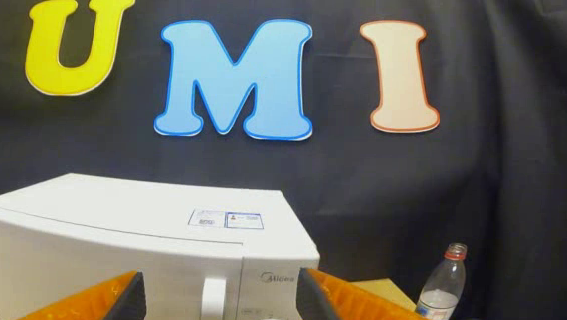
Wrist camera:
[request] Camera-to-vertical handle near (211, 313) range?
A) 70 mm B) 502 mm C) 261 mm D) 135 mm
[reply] C
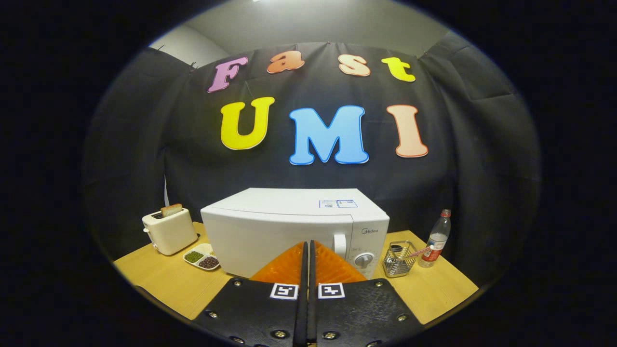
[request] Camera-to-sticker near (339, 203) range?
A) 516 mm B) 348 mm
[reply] B
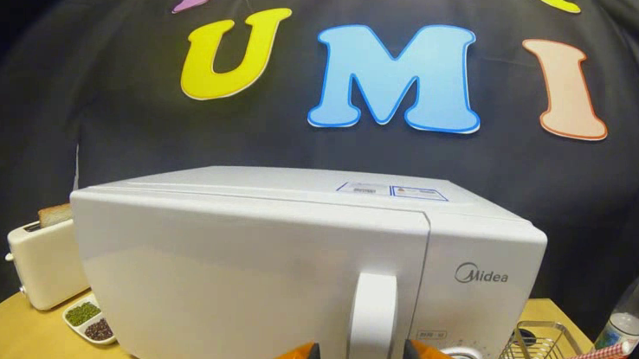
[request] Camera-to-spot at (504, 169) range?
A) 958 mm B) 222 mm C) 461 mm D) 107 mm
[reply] C
